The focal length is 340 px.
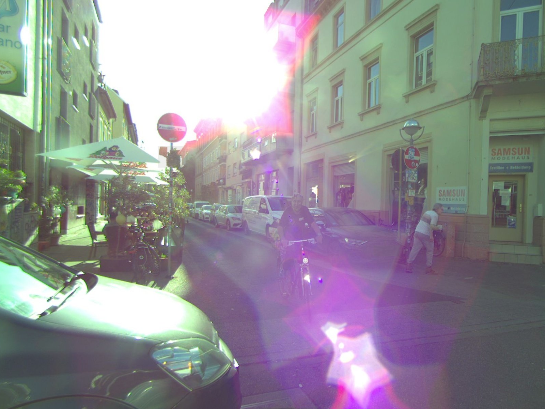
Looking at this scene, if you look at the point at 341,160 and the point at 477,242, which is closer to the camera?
the point at 477,242

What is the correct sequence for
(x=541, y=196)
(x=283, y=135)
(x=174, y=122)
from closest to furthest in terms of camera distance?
(x=174, y=122)
(x=541, y=196)
(x=283, y=135)

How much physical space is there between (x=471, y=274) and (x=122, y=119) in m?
47.1

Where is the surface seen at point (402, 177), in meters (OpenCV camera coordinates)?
(3.30, -0.66, 8.35)

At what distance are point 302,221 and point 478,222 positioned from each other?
7067mm

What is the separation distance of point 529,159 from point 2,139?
14.6 meters

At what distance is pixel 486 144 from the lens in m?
10.1

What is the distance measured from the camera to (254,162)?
29.1 m

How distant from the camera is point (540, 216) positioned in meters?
8.86

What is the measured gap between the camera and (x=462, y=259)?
9106 millimetres

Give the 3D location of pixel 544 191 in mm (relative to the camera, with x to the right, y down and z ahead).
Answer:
(7412, -340, 8827)

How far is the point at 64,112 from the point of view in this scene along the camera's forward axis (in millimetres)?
14116

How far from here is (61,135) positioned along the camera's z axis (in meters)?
13.4

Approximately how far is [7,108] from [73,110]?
7.98m

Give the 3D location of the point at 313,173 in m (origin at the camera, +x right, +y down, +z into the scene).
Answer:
(2.41, -1.74, 19.56)

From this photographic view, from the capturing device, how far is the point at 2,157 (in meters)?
8.56

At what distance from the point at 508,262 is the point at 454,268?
2019 millimetres

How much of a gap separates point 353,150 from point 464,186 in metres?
6.19

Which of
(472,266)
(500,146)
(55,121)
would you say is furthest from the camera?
(55,121)

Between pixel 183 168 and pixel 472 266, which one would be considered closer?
pixel 472 266

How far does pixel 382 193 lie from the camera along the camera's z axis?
43.9 ft

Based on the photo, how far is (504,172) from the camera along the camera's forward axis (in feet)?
33.3
